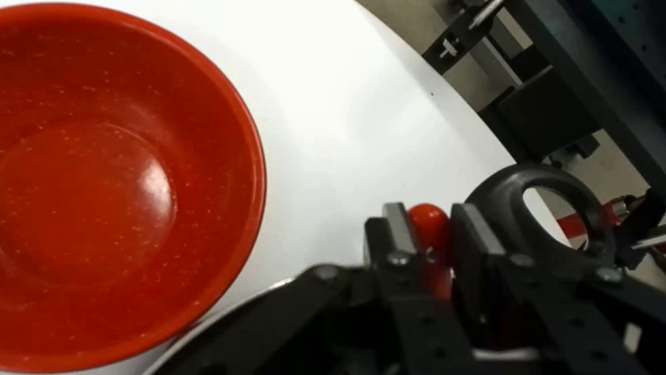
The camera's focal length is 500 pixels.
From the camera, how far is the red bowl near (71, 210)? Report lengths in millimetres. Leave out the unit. 257
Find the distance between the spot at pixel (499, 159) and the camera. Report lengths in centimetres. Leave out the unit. 37.2
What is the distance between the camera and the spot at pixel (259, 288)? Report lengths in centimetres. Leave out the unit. 28.1
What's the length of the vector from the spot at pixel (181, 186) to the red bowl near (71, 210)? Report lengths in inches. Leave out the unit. 2.2
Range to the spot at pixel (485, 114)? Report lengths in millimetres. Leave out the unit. 526
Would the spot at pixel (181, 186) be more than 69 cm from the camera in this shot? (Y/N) N
